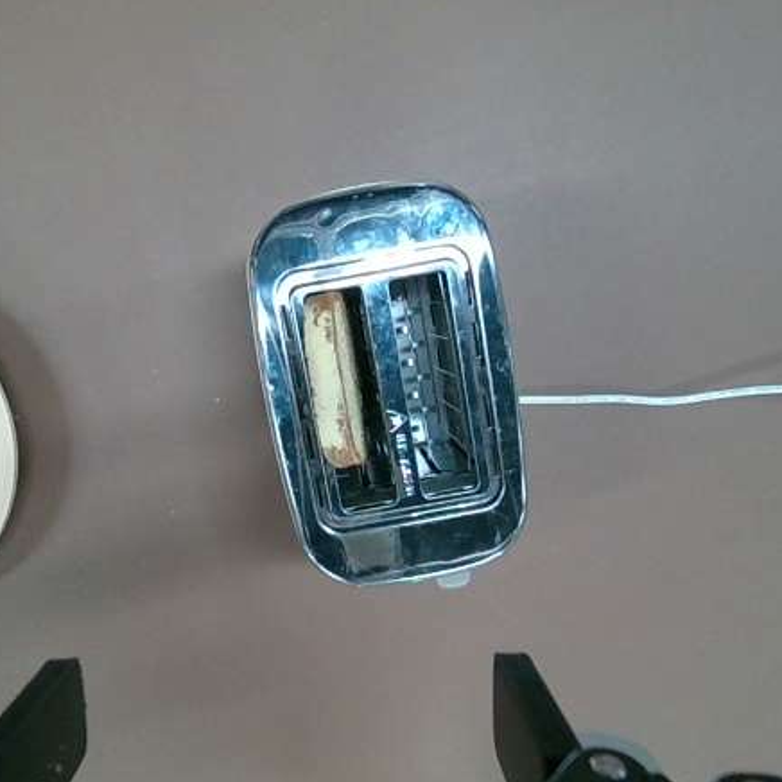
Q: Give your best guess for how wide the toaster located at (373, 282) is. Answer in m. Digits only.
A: 0.153
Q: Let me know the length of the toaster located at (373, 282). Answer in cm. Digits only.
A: 24.8
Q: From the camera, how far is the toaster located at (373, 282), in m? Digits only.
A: 0.416
